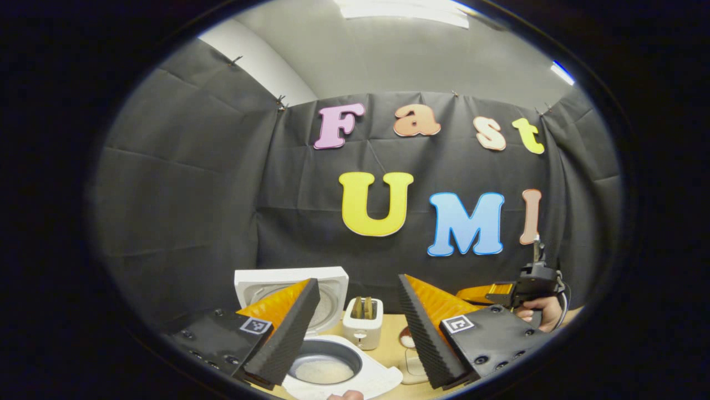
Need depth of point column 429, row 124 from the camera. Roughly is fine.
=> 79 centimeters
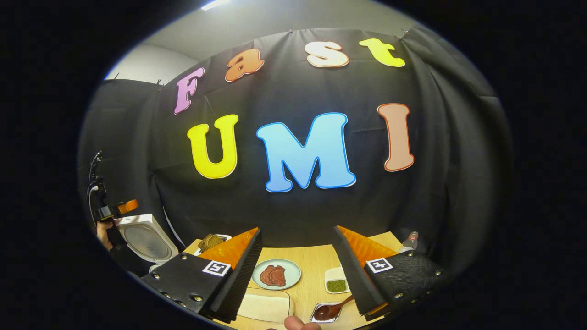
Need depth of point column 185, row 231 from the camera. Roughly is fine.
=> 70 centimeters
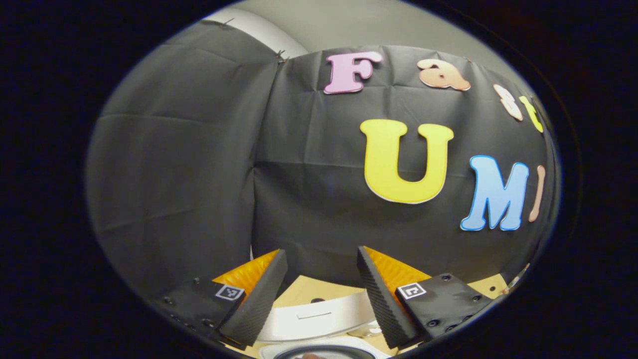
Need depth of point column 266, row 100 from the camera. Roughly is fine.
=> 74 centimeters
